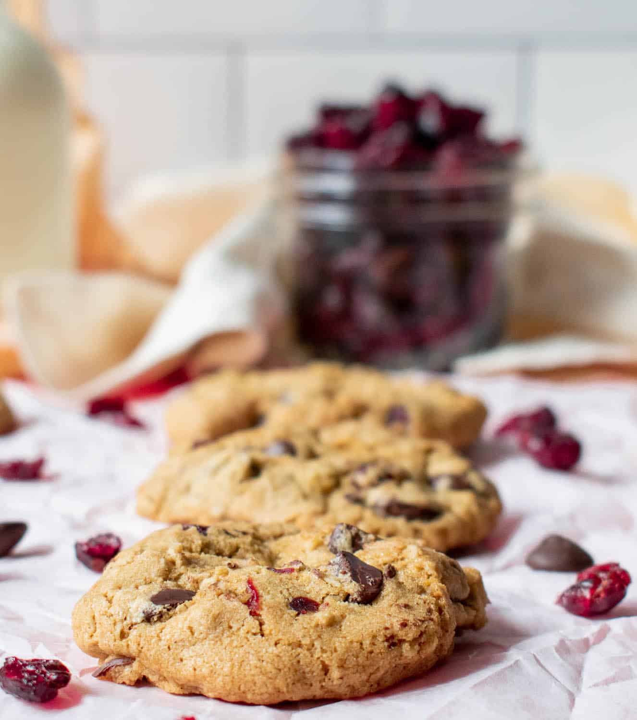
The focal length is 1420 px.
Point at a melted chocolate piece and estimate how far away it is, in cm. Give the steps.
Position in the image: (408, 510)
Edges: (374, 507), (442, 513)
Size in pixels = sqrt((442 - 374)^2 + (513 - 507)^2) = 68 px
True size: about 1.4 cm
Depth = focal length * true size / size in pixels = 1420 * 1.4 / 68 = 29.2 cm
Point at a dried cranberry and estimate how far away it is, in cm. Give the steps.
Position in the image: (596, 590)
Edges: (563, 607), (628, 573)
Size in pixels = sqrt((628 - 563)^2 + (607 - 573)^2) = 73 px
True size: about 1.4 cm
Depth = focal length * true size / size in pixels = 1420 * 1.4 / 73 = 27.2 cm
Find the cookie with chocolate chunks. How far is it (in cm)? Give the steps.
Position in the image: (275, 611)
Edges: (73, 617), (485, 603)
Size in pixels = sqrt((485 - 73)^2 + (617 - 603)^2) = 412 px
True size: about 7.2 cm
Depth = focal length * true size / size in pixels = 1420 * 7.2 / 412 = 24.8 cm
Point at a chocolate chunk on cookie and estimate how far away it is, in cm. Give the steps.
Position in the image: (358, 577)
Edges: (337, 553), (377, 596)
Size in pixels = sqrt((377 - 337)^2 + (596 - 553)^2) = 59 px
True size: about 1.1 cm
Depth = focal length * true size / size in pixels = 1420 * 1.1 / 59 = 26.5 cm
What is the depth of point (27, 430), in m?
0.376
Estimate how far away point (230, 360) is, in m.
0.441
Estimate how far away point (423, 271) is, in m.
0.432
